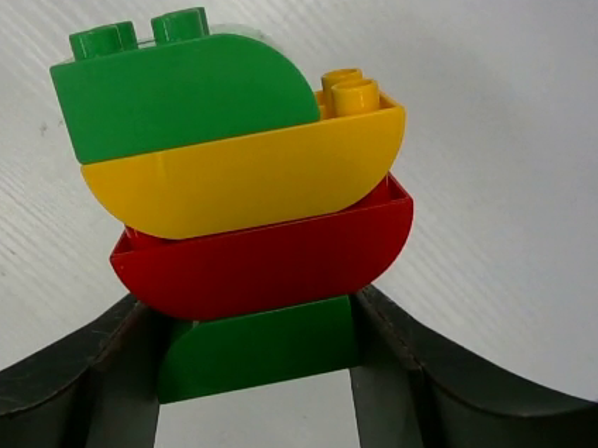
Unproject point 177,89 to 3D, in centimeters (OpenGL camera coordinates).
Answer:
(-2.1, 2.4, -9.6)

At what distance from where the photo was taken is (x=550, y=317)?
23.2 centimetres

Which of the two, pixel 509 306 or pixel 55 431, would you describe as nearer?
pixel 55 431

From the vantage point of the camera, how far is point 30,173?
8.04 inches

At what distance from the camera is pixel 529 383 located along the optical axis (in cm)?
8.2

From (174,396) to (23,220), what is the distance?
4.74 inches

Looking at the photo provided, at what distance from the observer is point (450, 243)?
0.22 meters

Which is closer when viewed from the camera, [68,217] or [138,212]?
[138,212]

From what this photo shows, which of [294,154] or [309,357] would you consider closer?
[294,154]

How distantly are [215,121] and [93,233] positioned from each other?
0.13 metres

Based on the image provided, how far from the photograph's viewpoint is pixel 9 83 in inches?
7.77

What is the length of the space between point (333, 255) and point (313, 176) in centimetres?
1.8

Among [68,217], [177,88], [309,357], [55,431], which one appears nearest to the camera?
[55,431]

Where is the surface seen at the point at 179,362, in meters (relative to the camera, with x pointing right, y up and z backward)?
(-0.026, -0.031, -0.122)

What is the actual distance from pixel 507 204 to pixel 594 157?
1.48 inches

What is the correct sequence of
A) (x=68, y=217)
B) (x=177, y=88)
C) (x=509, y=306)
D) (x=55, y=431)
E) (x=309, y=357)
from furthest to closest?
(x=509, y=306), (x=68, y=217), (x=309, y=357), (x=177, y=88), (x=55, y=431)

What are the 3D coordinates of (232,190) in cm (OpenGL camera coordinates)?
(-1.3, 0.6, -10.5)

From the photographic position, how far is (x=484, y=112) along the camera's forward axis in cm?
21.4

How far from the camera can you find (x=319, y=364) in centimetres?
12.6

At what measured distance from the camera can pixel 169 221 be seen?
0.11 metres

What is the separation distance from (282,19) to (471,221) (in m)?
0.11

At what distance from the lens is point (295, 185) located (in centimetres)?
10.6

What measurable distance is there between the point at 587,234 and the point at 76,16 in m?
0.21
